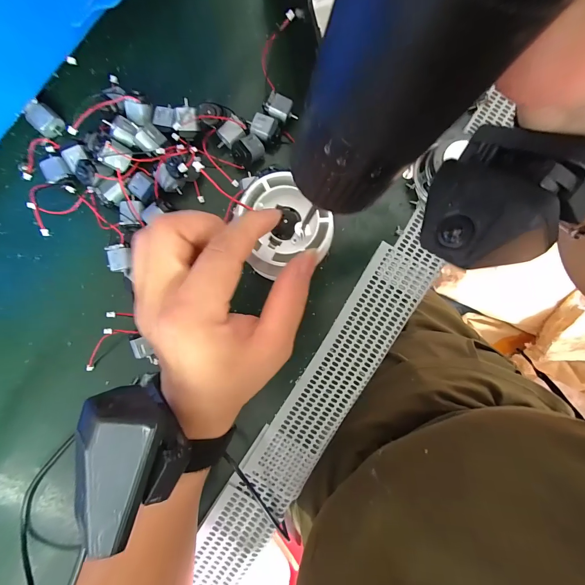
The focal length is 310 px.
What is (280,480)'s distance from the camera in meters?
0.257

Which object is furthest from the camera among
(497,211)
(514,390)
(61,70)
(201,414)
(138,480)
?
(514,390)

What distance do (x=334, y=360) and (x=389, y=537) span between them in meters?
0.122

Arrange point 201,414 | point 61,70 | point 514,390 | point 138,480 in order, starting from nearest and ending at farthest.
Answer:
1. point 138,480
2. point 201,414
3. point 61,70
4. point 514,390

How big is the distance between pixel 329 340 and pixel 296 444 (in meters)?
0.092

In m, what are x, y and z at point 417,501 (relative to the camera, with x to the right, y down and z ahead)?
(0.071, 0.118, 0.173)

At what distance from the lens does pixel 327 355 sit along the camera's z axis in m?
0.261

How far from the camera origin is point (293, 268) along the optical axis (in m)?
0.149

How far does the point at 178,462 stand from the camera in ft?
0.476

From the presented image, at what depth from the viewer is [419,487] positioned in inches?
6.97

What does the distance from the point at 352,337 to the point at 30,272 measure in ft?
0.898

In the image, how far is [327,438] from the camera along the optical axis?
25.8 cm

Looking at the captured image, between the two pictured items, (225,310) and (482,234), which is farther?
(225,310)

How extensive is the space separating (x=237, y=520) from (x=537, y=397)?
0.327 m

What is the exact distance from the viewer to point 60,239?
0.255 metres

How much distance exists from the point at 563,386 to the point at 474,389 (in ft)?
2.359

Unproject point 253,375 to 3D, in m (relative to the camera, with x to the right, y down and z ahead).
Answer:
(-0.020, 0.043, 0.156)

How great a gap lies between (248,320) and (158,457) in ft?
0.242

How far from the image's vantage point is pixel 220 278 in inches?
5.17

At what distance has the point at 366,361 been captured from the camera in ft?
0.855

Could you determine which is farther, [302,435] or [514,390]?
[514,390]

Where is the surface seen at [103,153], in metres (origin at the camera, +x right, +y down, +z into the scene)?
(-0.138, -0.101, 0.223)

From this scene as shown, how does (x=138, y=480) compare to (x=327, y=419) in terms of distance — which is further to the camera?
(x=327, y=419)
